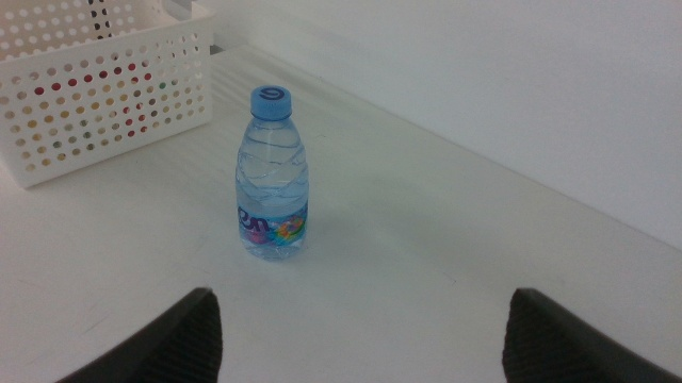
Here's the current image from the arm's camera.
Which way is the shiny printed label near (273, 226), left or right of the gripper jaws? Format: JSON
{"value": "left"}
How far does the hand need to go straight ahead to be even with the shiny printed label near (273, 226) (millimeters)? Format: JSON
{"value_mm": 286}
